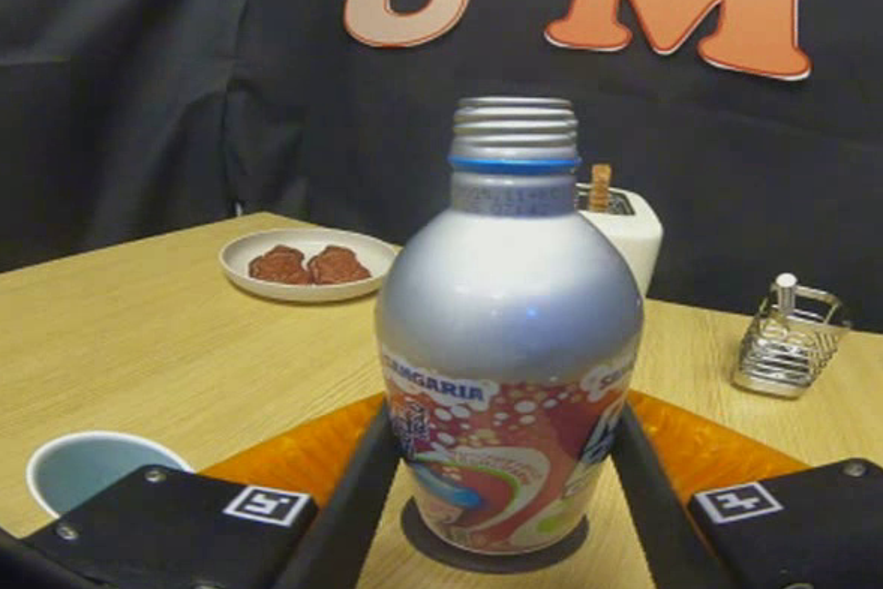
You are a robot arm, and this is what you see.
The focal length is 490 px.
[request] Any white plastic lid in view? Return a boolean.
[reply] false
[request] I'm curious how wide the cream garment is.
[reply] not visible
